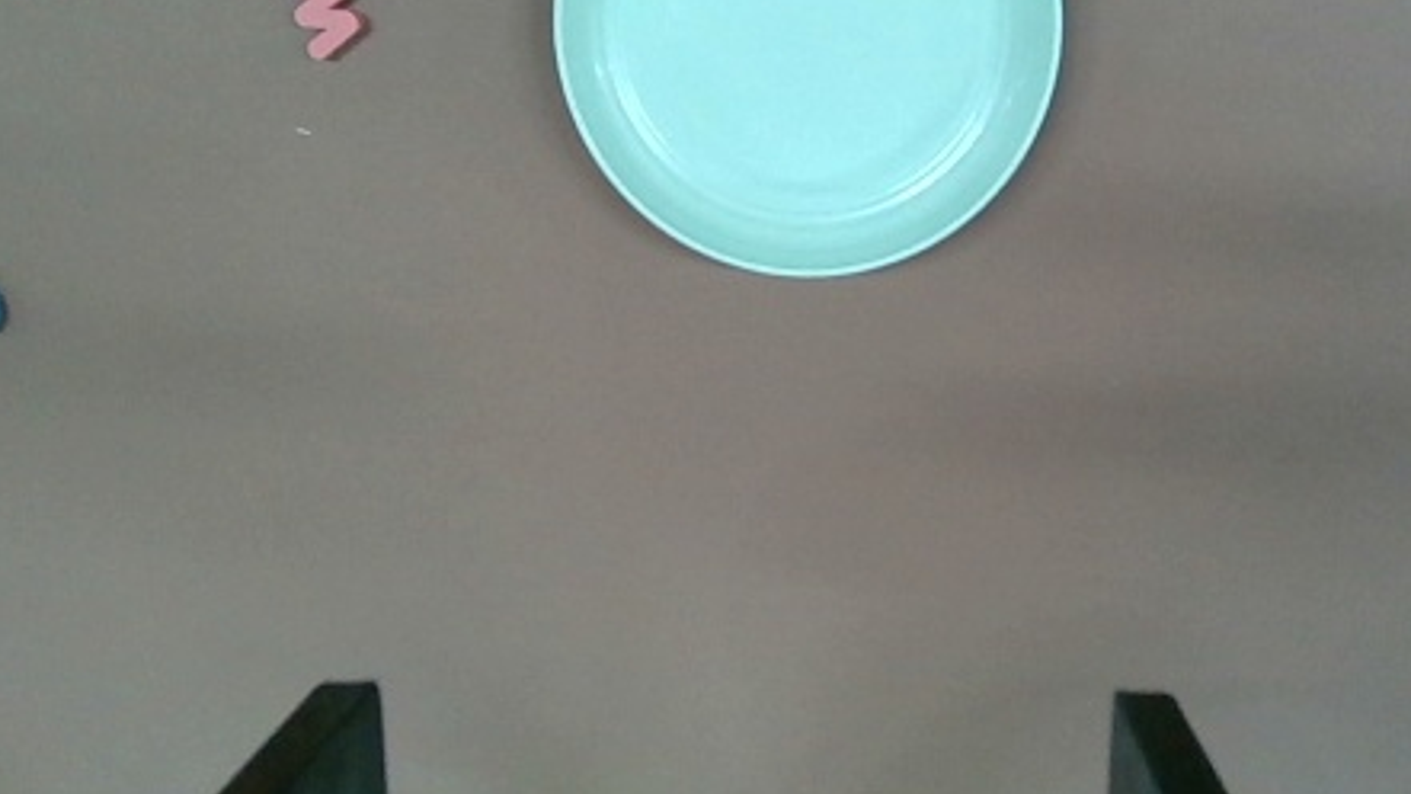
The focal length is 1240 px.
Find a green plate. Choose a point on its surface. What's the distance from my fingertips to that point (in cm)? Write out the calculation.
Where the fingertips would meet: pixel (758, 718), depth ~ 16.4 cm
Green plate: pixel (807, 20), depth ~ 50.1 cm
Ahead = object depth - fingertip depth = 50.1 - 16.4 = 33.7 cm
Right of the fingertips ~ -0.2 cm
Down from the fingertips ~ -15.9 cm
Straight-line distance = sqrt(ahead**2 + right**2 + down**2) = sqrt(33.7**2 + (-0.2)**2 + (-15.9)**2) = 37.3 cm
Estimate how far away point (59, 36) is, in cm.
50.5
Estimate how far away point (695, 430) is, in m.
0.559
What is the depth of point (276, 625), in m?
0.589
